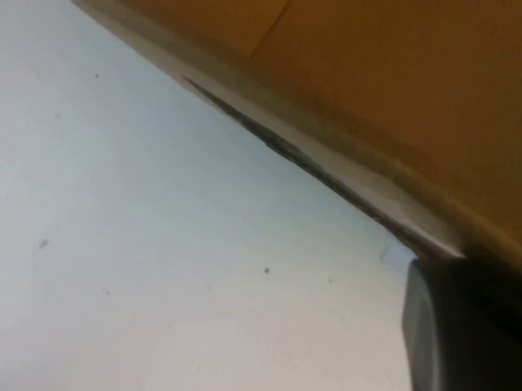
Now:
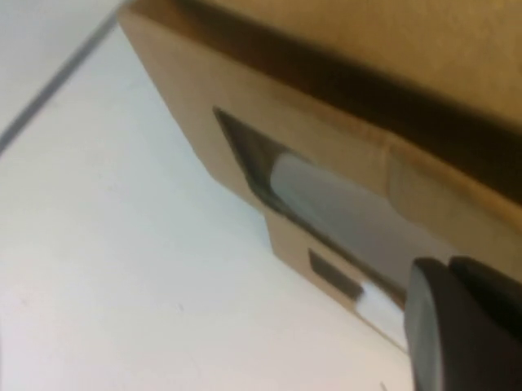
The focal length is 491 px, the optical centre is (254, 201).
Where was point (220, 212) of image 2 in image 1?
out of view
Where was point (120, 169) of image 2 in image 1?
out of view
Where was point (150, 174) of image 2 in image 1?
out of view
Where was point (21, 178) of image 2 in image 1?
out of view
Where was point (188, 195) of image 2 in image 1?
out of view
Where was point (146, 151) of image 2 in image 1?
out of view
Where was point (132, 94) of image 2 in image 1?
out of view
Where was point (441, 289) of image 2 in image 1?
on the gripper
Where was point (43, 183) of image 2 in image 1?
out of view
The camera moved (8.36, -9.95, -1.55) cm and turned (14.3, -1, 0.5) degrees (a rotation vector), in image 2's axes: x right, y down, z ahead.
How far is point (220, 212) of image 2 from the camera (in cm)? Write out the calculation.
Match in image 1: out of view, so can't triangulate
Estimated depth: about 49.2 cm
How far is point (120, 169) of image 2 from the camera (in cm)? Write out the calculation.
Match in image 1: out of view, so can't triangulate
Estimated depth: about 56.4 cm
